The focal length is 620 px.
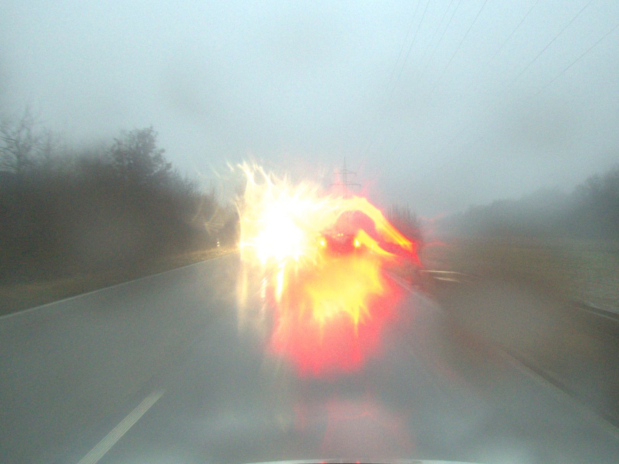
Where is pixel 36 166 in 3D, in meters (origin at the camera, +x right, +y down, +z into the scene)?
(-11.46, -2.64, 26.87)

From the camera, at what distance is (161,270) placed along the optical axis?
72.8 ft

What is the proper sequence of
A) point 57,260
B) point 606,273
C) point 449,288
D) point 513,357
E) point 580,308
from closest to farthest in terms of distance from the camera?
point 606,273, point 513,357, point 580,308, point 449,288, point 57,260

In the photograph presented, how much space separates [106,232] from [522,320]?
70.3 ft

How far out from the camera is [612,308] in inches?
258

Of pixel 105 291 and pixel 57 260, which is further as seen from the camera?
pixel 57 260

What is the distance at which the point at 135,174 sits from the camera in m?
36.3

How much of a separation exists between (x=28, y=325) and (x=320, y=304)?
11.1 meters

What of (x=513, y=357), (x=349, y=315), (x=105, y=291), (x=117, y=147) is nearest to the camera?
(x=513, y=357)

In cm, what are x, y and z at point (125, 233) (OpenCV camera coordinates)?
(-973, 7, 3371)

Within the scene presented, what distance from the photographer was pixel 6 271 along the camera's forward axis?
18.9 meters

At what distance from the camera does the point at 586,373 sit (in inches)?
259

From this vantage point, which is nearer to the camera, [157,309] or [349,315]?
[157,309]

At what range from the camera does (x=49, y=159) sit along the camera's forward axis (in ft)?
84.6

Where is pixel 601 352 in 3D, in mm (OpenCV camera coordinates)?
(3486, 1380, 7316)

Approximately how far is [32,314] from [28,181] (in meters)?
14.5

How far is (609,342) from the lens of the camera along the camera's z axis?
7.44m

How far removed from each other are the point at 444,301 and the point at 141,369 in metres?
8.12

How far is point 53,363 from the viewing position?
7.30m

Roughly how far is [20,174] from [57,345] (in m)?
20.6

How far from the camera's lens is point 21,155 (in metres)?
32.6

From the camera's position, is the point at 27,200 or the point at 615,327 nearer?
the point at 615,327

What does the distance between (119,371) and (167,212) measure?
38.7 metres
